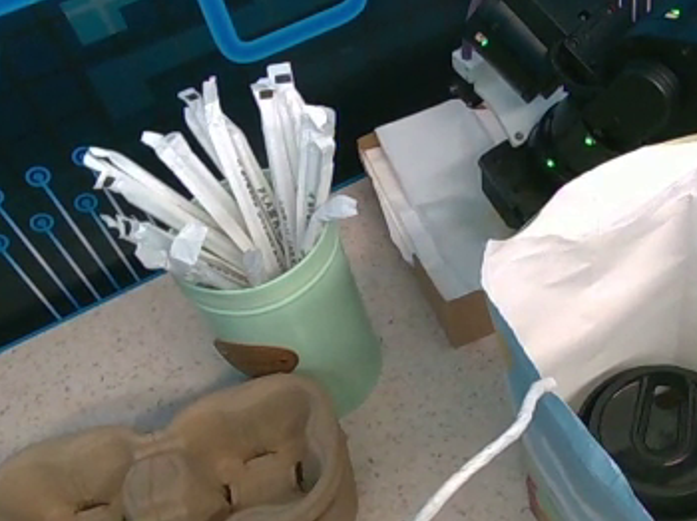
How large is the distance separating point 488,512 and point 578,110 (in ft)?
0.856

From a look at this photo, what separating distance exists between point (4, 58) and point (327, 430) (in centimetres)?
34.7

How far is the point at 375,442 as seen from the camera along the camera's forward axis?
0.548 meters

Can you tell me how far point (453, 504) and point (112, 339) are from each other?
328mm

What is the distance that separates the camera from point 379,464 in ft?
1.762

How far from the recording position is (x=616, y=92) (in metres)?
0.375

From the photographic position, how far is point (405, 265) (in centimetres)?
65.3

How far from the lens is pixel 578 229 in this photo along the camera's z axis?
31.7 cm

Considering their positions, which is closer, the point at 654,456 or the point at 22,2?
the point at 654,456

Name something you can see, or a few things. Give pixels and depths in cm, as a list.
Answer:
- black-lidded olive paper cup [670, 432]: 35.9 cm

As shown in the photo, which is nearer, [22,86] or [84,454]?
[84,454]

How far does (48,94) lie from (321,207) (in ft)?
0.882

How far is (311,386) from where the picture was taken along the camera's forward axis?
486 mm

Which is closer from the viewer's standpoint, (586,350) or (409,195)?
(586,350)

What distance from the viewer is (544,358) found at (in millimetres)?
374

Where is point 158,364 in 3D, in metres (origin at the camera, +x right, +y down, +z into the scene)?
(-0.150, 0.084, 0.645)

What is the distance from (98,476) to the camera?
0.500 metres

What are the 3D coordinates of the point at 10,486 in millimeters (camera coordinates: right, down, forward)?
(-199, 135, 489)
